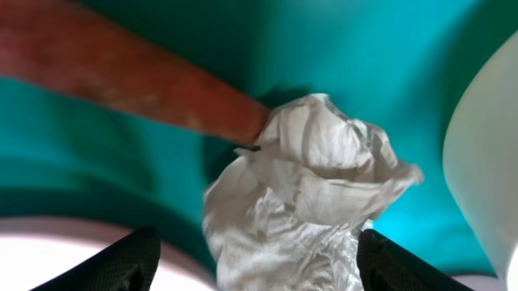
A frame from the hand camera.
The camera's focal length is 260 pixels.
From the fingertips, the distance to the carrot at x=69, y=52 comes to 78 millimetres.
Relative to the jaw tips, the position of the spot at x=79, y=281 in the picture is lower.
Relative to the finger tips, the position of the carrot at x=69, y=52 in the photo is higher.
